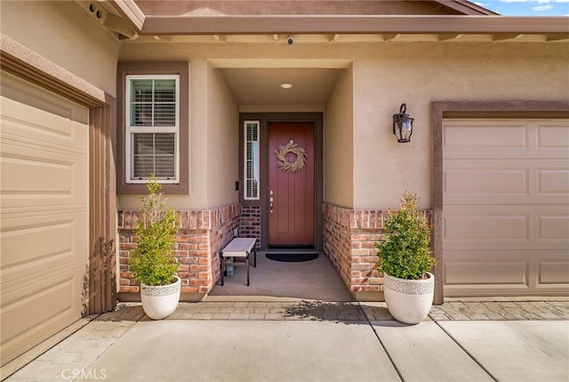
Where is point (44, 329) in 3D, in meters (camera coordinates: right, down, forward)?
(-2.11, 1.21, 2.33)

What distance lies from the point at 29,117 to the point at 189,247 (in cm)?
184

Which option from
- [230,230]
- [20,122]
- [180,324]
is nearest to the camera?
[20,122]

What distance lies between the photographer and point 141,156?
317 cm

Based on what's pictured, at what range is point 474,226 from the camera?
3191 millimetres

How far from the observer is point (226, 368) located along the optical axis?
77.2 inches

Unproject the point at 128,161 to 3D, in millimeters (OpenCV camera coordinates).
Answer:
(-1832, -344, 3105)

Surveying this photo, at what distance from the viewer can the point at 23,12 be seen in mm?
2018

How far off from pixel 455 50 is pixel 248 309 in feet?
12.4

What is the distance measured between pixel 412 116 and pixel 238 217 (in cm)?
346

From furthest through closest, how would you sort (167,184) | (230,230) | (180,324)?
1. (230,230)
2. (167,184)
3. (180,324)

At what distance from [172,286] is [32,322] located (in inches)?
43.0

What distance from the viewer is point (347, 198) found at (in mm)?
3426

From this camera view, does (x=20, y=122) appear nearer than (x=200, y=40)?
Yes

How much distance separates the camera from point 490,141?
3180 mm

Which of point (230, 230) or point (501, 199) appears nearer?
point (501, 199)

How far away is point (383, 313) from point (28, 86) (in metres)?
3.86

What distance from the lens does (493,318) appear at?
105 inches

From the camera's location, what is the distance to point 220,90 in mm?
3842

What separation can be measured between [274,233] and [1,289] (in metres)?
4.04

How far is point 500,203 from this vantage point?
125 inches

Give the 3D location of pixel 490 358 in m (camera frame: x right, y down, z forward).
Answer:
(1.60, 1.30, 2.06)

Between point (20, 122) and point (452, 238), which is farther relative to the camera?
point (452, 238)
